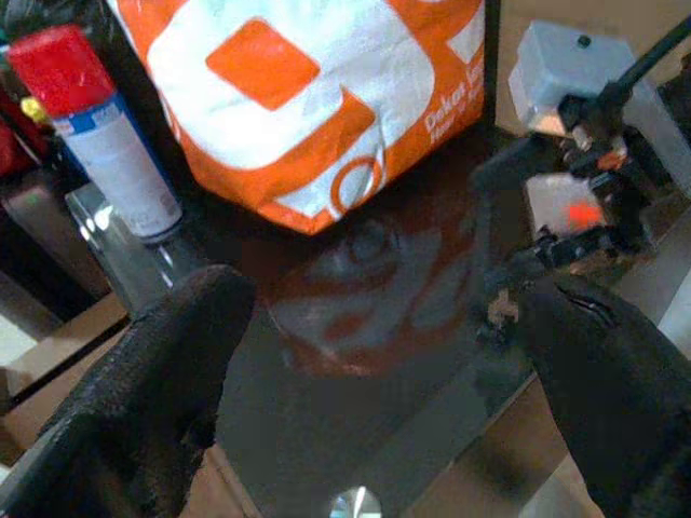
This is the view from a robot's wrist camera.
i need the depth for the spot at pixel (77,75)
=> 358 mm.
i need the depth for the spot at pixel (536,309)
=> 92 mm.
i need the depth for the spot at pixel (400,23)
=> 355 mm.
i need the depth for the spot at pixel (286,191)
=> 388 mm.
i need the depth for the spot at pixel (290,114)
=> 346 mm.
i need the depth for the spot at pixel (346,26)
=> 330 mm.
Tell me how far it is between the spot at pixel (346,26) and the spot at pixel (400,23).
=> 53 mm.
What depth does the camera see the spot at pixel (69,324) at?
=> 902 mm.
